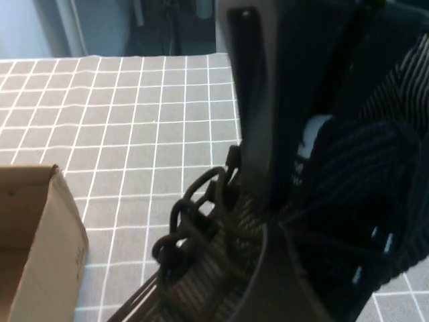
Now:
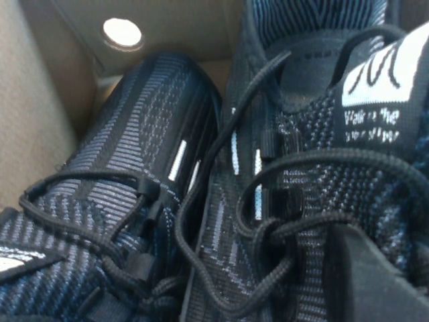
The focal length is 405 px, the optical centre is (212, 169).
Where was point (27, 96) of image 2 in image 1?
out of view
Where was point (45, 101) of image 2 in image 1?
out of view
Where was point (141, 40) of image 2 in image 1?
out of view
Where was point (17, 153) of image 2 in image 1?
out of view
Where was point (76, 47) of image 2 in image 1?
out of view
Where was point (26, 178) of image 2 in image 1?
out of view
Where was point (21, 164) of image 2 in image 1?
out of view
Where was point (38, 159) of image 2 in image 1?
out of view
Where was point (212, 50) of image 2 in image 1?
out of view
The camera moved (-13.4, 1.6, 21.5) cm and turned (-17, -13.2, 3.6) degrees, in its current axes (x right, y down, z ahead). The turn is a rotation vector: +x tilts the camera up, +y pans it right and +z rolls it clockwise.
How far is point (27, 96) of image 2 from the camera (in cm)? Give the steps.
Match in image 1: out of view, so can't triangulate
Depth by eye ≈ 21.9 cm
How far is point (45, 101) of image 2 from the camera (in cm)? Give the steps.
Match in image 1: out of view, so can't triangulate
Depth by eye ≈ 23.2 cm
